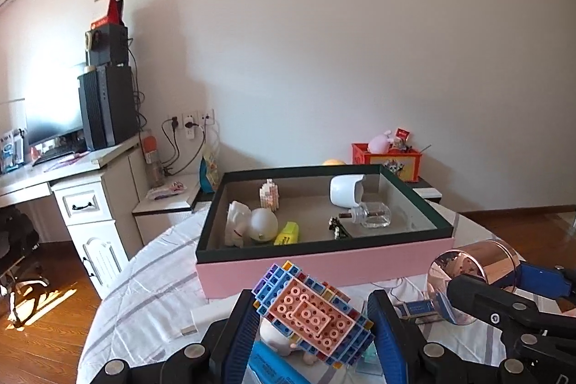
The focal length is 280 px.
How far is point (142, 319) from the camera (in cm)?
24.2
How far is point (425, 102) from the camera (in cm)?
145.7
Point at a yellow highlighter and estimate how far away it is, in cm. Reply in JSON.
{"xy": [288, 235], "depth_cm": 35.4}
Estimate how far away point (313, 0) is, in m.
1.115
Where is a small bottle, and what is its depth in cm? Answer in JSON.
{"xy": [375, 215], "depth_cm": 40.6}
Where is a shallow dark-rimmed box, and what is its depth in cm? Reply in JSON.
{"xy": [402, 248], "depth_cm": 28.9}
